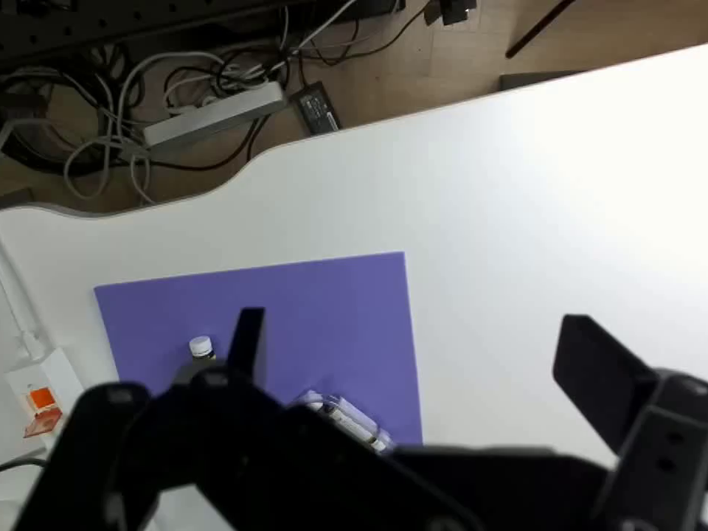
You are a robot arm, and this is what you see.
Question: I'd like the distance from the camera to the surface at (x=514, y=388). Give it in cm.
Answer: 61.4 centimetres.

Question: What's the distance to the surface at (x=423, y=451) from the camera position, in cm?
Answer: 9.8 centimetres.

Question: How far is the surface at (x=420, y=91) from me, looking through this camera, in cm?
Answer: 137.9 centimetres.

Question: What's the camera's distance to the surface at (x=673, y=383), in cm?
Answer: 12.2 centimetres.

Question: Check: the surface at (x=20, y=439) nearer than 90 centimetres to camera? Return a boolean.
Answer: True

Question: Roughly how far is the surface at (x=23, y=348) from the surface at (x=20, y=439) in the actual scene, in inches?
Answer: 4.8 inches.

